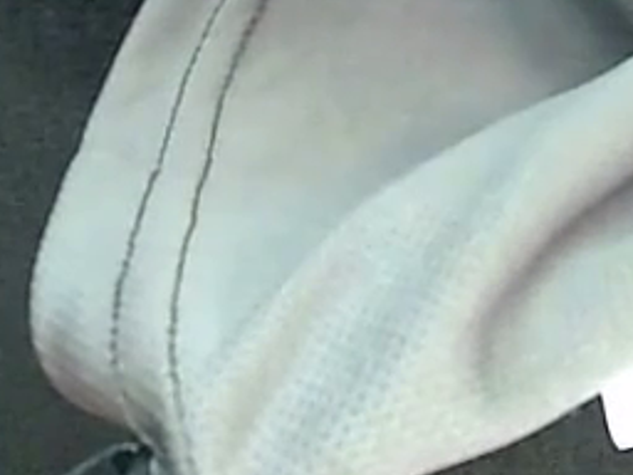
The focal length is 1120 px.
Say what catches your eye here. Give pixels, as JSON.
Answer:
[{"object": "rumpled grey shirt", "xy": [520, 204]}]

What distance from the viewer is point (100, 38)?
220mm

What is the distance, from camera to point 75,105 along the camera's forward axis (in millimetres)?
223

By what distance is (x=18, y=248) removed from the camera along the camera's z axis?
22.9 cm

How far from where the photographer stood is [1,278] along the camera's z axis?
23.0 centimetres
